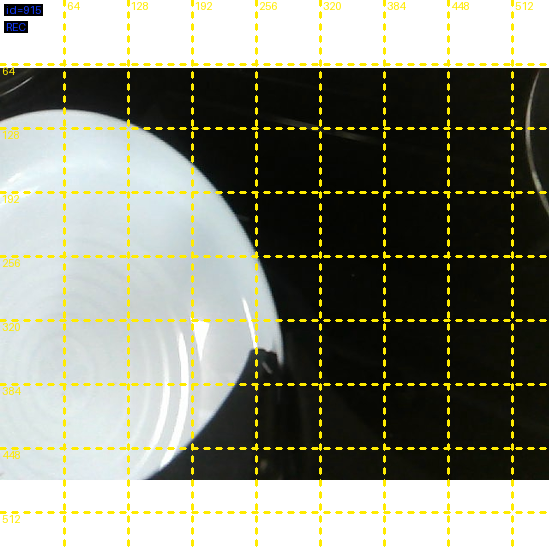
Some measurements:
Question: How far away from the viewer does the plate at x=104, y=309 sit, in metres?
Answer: 0.146 m.

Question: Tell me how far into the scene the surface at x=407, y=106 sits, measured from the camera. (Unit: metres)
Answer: 0.204 m.

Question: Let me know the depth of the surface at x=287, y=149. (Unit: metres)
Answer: 0.213 m.

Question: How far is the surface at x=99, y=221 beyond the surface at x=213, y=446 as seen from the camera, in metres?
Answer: 0.079 m.

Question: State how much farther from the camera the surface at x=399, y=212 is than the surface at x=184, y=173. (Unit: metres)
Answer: 0.058 m.

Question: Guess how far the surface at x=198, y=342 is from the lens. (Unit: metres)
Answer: 0.140 m.

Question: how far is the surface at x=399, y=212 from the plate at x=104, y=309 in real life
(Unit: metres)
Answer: 0.130 m.

